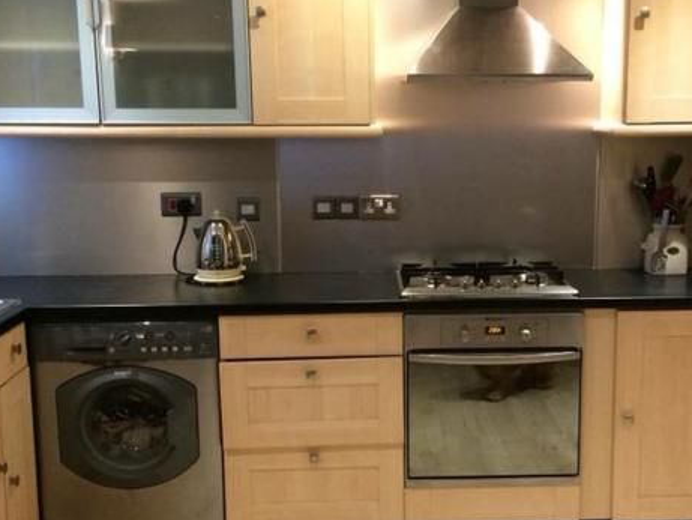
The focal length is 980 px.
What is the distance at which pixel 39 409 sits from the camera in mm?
3175

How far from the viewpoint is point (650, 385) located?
3135 millimetres

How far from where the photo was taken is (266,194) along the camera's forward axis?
3624 mm

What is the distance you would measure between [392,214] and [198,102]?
807 millimetres

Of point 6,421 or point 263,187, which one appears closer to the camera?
point 6,421

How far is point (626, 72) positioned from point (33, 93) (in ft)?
6.47

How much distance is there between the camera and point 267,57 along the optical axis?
129 inches

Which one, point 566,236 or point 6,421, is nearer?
point 6,421

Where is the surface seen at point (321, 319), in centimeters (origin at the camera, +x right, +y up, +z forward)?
(-8, -19, 313)

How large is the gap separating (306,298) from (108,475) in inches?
34.0

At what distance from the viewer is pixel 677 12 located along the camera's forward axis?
10.6 feet

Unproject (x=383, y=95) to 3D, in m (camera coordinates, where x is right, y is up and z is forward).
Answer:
(0.14, 0.59, 3.57)

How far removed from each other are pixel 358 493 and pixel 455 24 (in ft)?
5.24

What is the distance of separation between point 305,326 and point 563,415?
35.3 inches

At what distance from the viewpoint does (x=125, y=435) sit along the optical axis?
10.5 feet

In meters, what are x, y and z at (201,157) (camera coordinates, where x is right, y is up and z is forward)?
(-0.52, 0.37, 3.61)

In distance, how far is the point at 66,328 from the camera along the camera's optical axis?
10.3 feet

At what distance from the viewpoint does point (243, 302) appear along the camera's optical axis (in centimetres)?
312

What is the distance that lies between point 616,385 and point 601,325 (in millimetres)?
206

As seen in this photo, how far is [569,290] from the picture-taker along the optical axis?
316 centimetres
